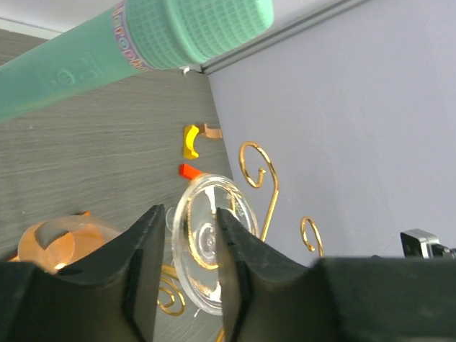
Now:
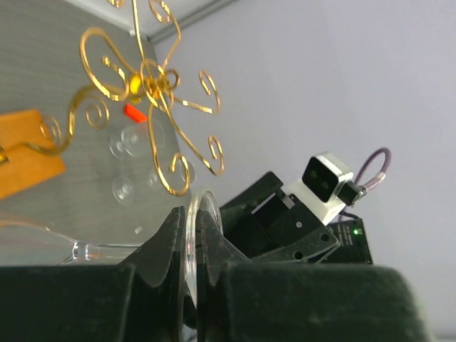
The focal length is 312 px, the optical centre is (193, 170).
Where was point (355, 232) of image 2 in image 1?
moved
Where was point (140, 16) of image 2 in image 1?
hidden
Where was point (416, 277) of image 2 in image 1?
out of view
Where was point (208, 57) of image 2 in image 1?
[273, 93]
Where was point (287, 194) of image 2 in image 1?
moved
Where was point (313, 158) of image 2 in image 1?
moved
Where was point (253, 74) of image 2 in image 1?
[329, 119]
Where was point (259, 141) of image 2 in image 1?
[333, 197]
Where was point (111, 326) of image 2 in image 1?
on the gripper
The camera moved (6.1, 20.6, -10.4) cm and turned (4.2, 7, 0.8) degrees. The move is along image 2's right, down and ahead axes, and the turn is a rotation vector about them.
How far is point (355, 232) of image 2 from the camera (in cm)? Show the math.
Same point in image 1: it moved, so can't triangulate
Depth ≈ 36.6 cm
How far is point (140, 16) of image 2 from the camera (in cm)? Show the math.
Same point in image 1: hidden, so can't triangulate
Depth ≈ 90.8 cm
